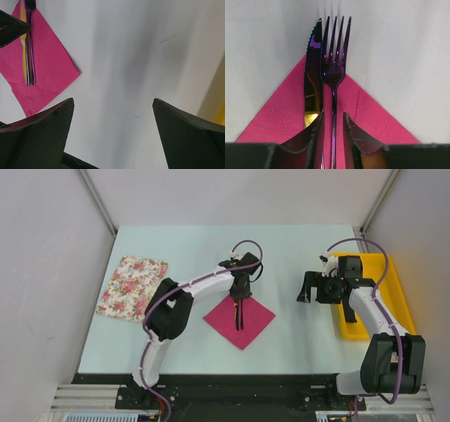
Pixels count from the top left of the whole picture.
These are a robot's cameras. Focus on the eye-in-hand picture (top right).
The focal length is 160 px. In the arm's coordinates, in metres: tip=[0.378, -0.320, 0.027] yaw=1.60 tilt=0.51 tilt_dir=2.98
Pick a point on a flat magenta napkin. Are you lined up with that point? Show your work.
Flat magenta napkin: pixel (277, 120)
Going straight down, the gripper lands at: (332, 110)
Offset right in the image ≈ -0.056 m
Offset up in the image ≈ -0.009 m
Image right, in the arm's axes = (cos(yaw), sin(yaw)) = (cos(1.60), sin(1.60)) = (-0.029, 1.000)
Image up, in the arm's axes = (-sin(yaw), cos(yaw)) = (-1.000, -0.029)
Move = offset right × image right + offset up × image up = -0.056 × (-0.029, 1.000) + (-0.009) × (-1.000, -0.029) = (0.011, -0.056) m
Target = tip + move = (0.378, -0.320) + (0.011, -0.056) = (0.389, -0.376) m
Distance to move = √(0.011² + (-0.056)²) = 0.057 m
Lined up (within 0.02 m)? 0.057 ≥ 0.02, so no
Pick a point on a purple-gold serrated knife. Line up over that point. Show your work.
Purple-gold serrated knife: pixel (313, 76)
Going straight down, the gripper lands at: (332, 110)
Offset right in the image ≈ -0.018 m
Offset up in the image ≈ 0.037 m
Image right, in the arm's axes = (cos(yaw), sin(yaw)) = (cos(1.60), sin(1.60)) = (-0.029, 1.000)
Image up, in the arm's axes = (-sin(yaw), cos(yaw)) = (-1.000, -0.029)
Move = offset right × image right + offset up × image up = -0.018 × (-0.029, 1.000) + 0.037 × (-1.000, -0.029) = (-0.036, -0.019) m
Target = tip + move = (0.378, -0.320) + (-0.036, -0.019) = (0.342, -0.339) m
Distance to move = √((-0.036)² + (-0.019)²) = 0.041 m
Lined up already (within 0.02 m)? 0.041 ≥ 0.02, so no
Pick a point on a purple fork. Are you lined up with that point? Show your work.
Purple fork: pixel (333, 72)
Going straight down, the gripper lands at: (332, 110)
Offset right in the image ≈ 0.001 m
Offset up in the image ≈ 0.040 m
Image right, in the arm's axes = (cos(yaw), sin(yaw)) = (cos(1.60), sin(1.60)) = (-0.029, 1.000)
Image up, in the arm's axes = (-sin(yaw), cos(yaw)) = (-1.000, -0.029)
Move = offset right × image right + offset up × image up = 0.001 × (-0.029, 1.000) + 0.040 × (-1.000, -0.029) = (-0.040, 0.000) m
Target = tip + move = (0.378, -0.320) + (-0.040, 0.000) = (0.338, -0.320) m
Distance to move = √((-0.040)² + 0.000²) = 0.040 m
Lined up (within 0.02 m)? 0.040 ≥ 0.02, so no
